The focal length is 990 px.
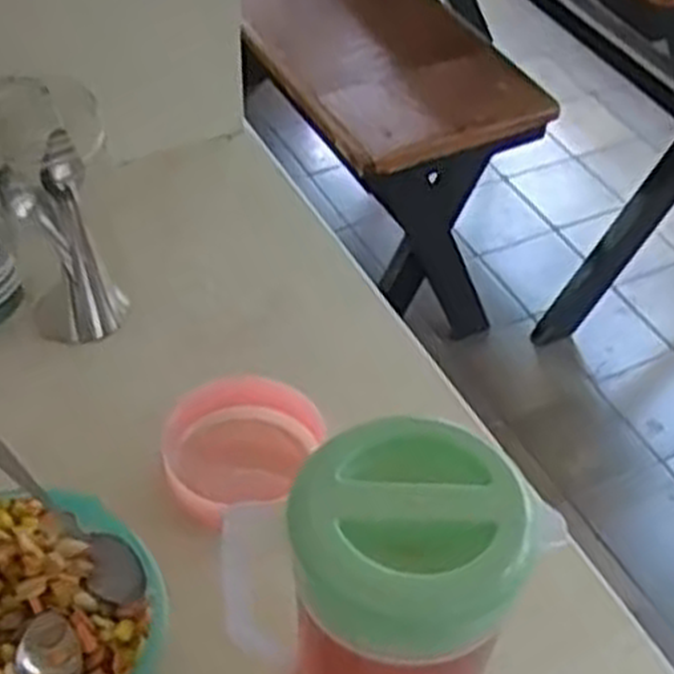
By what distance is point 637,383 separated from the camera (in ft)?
6.73

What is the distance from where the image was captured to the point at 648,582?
5.518 feet

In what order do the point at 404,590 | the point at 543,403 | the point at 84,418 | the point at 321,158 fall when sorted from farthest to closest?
the point at 321,158 → the point at 543,403 → the point at 84,418 → the point at 404,590

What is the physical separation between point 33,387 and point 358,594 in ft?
1.55

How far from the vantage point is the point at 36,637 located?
62.3 centimetres

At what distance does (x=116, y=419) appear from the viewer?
0.89 m

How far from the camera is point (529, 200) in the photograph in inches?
97.41

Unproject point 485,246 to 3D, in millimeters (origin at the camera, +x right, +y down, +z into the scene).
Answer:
(344, -207, 2302)

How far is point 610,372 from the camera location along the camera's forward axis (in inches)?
80.67

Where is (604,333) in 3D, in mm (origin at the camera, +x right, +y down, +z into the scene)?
(565, -7, 2095)

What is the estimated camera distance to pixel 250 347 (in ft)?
3.02

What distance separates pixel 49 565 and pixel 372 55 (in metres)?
1.35

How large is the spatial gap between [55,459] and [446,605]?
0.51 m

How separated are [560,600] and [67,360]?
0.47 metres

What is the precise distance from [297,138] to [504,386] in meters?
0.90

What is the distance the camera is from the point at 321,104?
163.5 centimetres

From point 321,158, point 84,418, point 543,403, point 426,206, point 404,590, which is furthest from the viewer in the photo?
point 321,158

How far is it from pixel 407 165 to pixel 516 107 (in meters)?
0.34

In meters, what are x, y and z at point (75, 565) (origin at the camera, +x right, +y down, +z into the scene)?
(-0.173, 0.151, 0.642)

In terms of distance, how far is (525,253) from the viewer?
2297 mm

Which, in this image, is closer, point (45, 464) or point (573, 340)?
point (45, 464)
